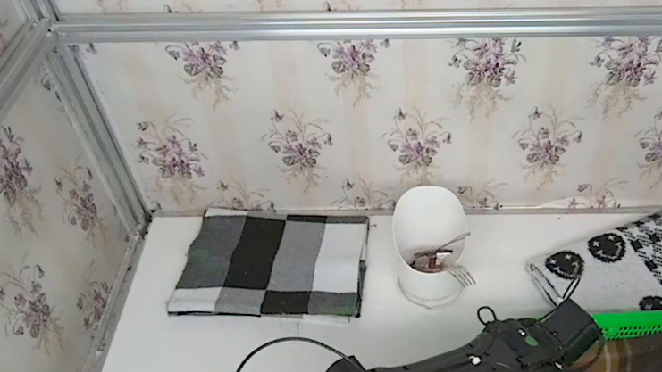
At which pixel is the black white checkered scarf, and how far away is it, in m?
(239, 263), 1.122 m
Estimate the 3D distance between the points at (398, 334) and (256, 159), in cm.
41.5
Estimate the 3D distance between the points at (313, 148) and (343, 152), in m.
0.05
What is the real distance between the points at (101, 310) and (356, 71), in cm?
60.8
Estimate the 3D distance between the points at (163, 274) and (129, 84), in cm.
31.9
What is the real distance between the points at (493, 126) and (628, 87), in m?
0.23
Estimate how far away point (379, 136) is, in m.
1.16
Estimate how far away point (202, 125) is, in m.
1.12
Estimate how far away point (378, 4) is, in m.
0.97
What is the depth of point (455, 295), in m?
1.10
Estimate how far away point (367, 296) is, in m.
1.11
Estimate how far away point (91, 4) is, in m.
0.95
